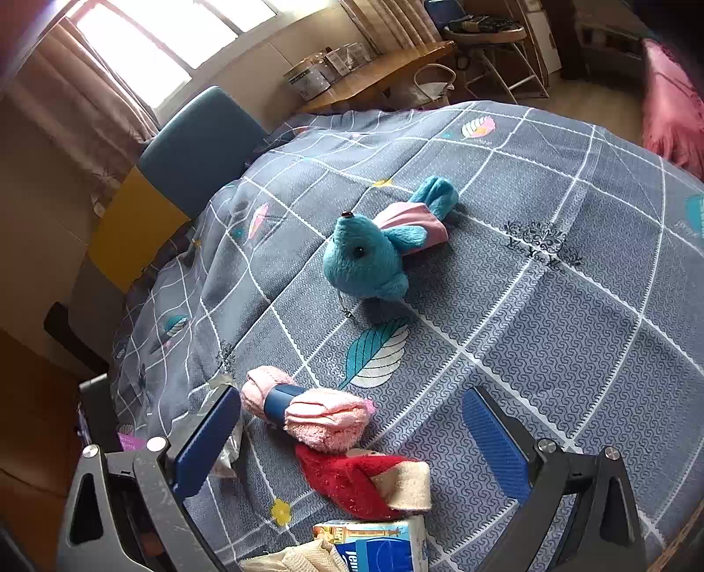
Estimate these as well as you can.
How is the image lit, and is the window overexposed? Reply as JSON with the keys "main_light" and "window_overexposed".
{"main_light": "daylight from a window", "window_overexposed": true}

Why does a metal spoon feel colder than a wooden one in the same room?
Metal conducts heat away from your hand faster than wood does.

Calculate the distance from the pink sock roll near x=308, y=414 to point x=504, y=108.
19 inches

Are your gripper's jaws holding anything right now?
No, they're empty.

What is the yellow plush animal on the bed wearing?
The plush is blue, and it's wearing pink.

